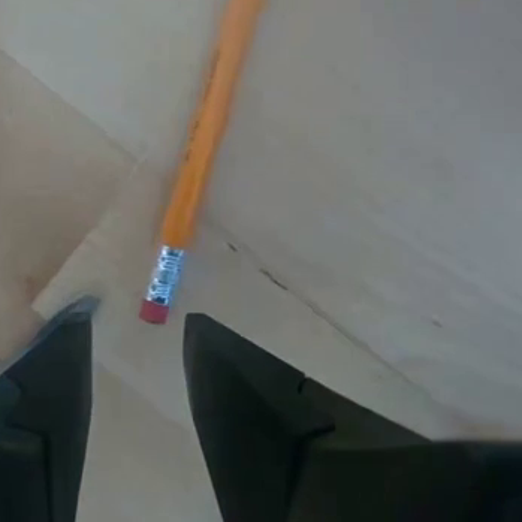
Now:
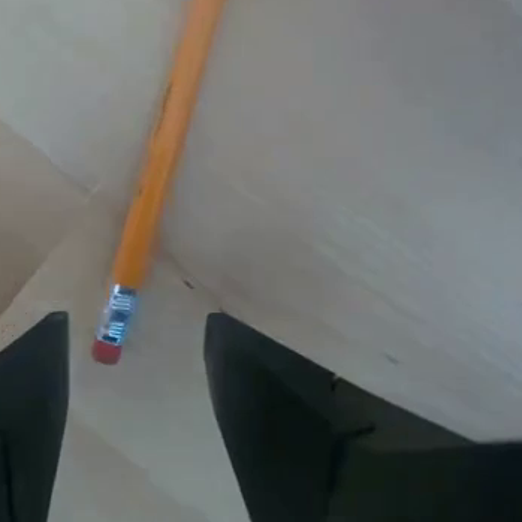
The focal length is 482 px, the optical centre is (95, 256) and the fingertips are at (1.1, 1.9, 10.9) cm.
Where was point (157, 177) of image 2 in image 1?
[204, 144]
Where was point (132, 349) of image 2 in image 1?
[179, 309]
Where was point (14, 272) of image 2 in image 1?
[64, 238]
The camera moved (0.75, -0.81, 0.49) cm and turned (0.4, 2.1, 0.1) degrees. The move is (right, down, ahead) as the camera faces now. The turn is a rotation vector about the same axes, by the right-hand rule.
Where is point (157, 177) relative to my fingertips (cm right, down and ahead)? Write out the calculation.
In image 1: (204, 144)
Lens distortion: small
Corrected for the turn = (204, 144) rotated by (-0.4, -2.1, -0.1) degrees = (185, 148)
Parallax in y = 148 − 177 = -29 px
Pixels from centre = 148 − 256 = -108 px
Depth = (focal length × move down − pixels from centre × move ahead) / parallax = (482 × (-0.81) − (-108) × 0.49) / (-29) = (-390.42 − (-52.92)) / (-29) = -337.5 / (-29) = 11.6 cm
Right of the camera = (x − centre x) × depth / focal length = (157 − 95) × 11.6 / 482 = 1.5 cm
Down from the camera = (y − centre y) × depth / focal length = (177 − 256) × 11.6 / 482 = -1.9 cm
From the fingertips = (right, down, depth) − fingertips = (1.5, -1.9, 11.6) − (1.1, 1.9, 10.9) = (0.4, -3.8, 0.7) cm
Between the fingers? no
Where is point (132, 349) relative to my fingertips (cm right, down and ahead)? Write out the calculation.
In image 1: (179, 309)
Lens distortion: small
Corrected for the turn = (179, 309) rotated by (-0.4, -2.1, -0.1) degrees = (161, 312)
Parallax in y = 312 − 349 = -37 px
Pixels from centre = 312 − 256 = 56 px
Depth = (focal length × move down − pixels from centre × move ahead) / parallax = (482 × (-0.81) − 56 × 0.49) / (-37) = (-390.42 − 27.44) / (-37) = -417.86 / (-37) = 11.3 cm
Right of the camera = (x − centre x) × depth / focal length = (132 − 95) × 11.3 / 482 = 0.9 cm
Down from the camera = (y − centre y) × depth / focal length = (349 − 256) × 11.3 / 482 = 2.2 cm
From the fingertips = (right, down, depth) − fingertips = (0.9, 2.2, 11.3) − (1.1, 1.9, 10.9) = (-0.2, 0.3, 0.4) cm
Between the fingers? yes
